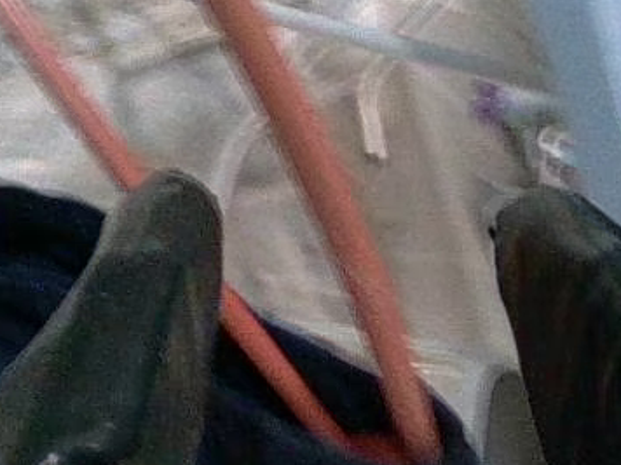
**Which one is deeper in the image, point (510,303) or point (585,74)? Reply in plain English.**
Point (585,74) is further away.

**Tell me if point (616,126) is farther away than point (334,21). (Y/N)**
N

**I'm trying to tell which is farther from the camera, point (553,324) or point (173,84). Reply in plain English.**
Point (173,84) lies farther out.

